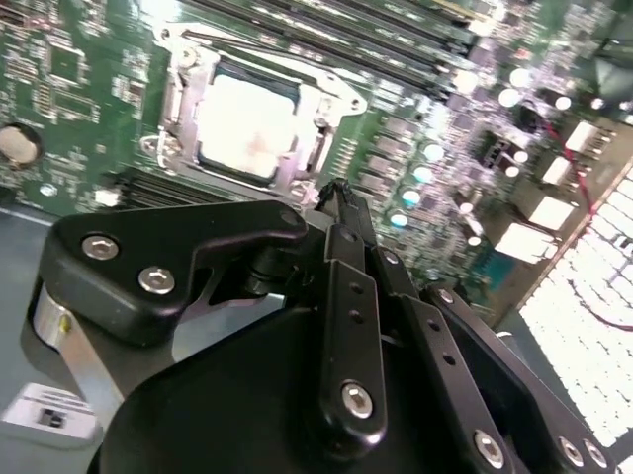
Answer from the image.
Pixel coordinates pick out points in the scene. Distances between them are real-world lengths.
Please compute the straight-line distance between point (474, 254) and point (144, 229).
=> 20.0 cm
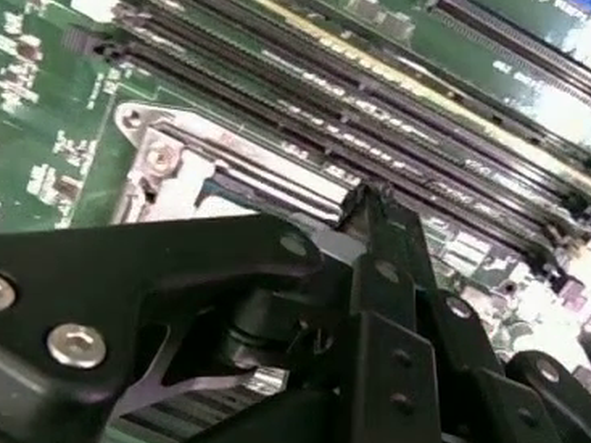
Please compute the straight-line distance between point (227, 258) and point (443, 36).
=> 10.2 cm
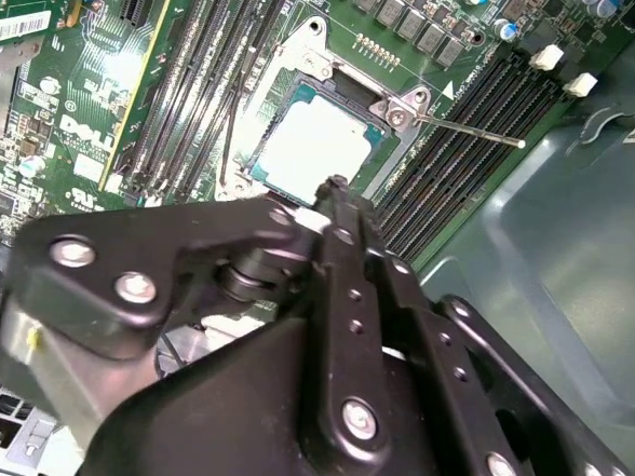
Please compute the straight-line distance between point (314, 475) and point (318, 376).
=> 1.5 cm
